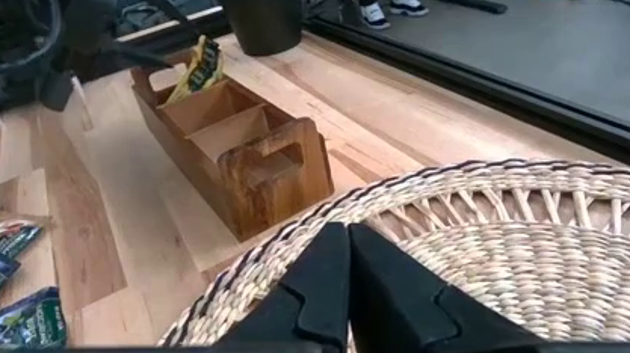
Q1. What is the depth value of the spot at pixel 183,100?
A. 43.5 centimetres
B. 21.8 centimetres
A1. A

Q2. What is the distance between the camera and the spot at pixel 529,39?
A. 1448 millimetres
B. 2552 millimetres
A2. B

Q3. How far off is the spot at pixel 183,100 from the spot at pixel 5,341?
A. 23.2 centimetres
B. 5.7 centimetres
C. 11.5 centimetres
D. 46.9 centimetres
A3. A

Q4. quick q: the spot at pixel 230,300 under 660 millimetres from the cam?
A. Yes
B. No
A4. A

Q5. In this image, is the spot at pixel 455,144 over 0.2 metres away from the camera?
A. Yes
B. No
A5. A

